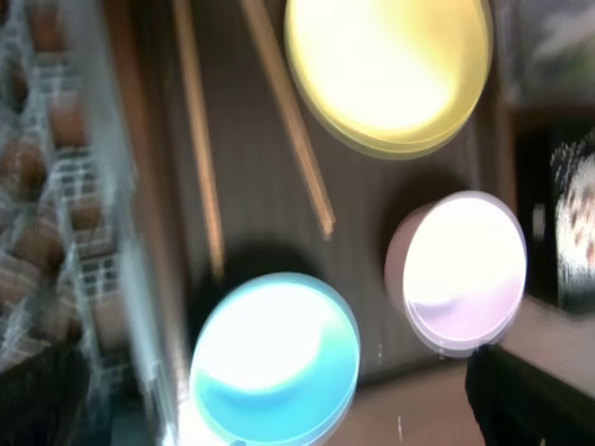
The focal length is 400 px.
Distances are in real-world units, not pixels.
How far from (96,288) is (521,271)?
0.333m

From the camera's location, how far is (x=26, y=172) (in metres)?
0.242

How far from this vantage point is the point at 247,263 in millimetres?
306

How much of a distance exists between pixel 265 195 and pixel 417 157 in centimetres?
14.1

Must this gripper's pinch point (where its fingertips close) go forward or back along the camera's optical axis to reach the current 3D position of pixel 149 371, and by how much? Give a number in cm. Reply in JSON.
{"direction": "forward", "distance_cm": 9.7}

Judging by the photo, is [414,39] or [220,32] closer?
[220,32]

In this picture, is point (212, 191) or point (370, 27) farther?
point (370, 27)

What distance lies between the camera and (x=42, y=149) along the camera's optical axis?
24.4cm

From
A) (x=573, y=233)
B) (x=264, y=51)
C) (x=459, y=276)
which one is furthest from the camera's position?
(x=573, y=233)

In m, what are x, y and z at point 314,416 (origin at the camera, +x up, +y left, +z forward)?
(-0.142, -0.012, 0.295)

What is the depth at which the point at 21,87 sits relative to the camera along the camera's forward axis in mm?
237

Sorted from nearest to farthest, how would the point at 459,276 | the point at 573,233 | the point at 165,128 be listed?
1. the point at 165,128
2. the point at 459,276
3. the point at 573,233

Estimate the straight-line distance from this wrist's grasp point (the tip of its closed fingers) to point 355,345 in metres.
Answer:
0.207

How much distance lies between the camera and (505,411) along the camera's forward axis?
0.276 feet

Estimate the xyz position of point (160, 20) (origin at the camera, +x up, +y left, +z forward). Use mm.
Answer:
(142, 96, 275)

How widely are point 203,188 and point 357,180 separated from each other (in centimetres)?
12.7

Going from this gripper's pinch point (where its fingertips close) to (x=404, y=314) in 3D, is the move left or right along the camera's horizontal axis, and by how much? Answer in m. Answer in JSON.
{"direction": "right", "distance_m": 0.095}

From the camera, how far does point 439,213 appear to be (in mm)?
345

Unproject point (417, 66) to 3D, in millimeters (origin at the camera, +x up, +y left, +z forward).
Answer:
(134, -101, 350)

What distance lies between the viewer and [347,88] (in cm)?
32.7

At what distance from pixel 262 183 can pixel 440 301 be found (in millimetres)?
194

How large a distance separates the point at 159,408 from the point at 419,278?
242 millimetres

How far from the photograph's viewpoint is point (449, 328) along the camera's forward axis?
35.3 cm

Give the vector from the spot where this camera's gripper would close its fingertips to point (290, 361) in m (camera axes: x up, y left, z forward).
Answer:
(-0.076, -0.001, 0.225)

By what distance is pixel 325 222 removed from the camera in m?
0.327

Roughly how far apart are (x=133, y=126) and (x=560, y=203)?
0.409 m

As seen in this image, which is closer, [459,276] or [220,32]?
[220,32]
